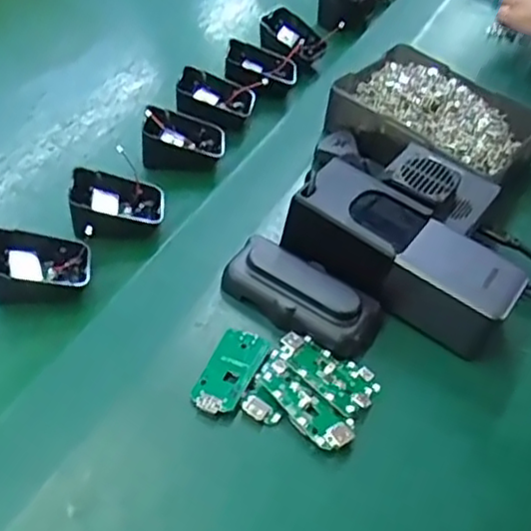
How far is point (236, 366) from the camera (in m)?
0.412
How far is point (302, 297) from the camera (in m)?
0.435
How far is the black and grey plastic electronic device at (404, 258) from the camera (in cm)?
45.6
